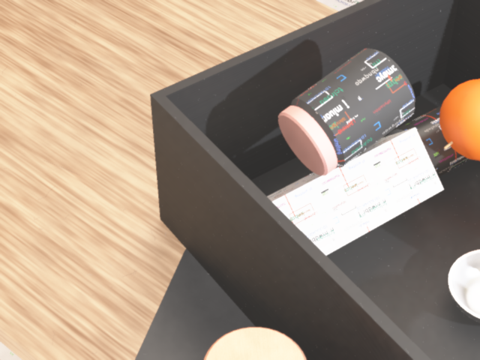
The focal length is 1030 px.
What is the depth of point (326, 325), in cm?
84.1
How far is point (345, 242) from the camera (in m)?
0.972
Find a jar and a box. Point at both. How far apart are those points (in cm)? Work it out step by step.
Jar: at (347, 111), depth: about 93.4 cm
Box: at (361, 191), depth: about 98.6 cm
Gap in the image plane: about 7.6 cm
Depth gap = 98.6 - 93.4 = 5.2 cm
Distance = sqrt(gap in the image plane^2 + depth gap^2) = sqrt(7.6^2 + 5.2^2) = 9.2 cm
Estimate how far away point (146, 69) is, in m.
1.244
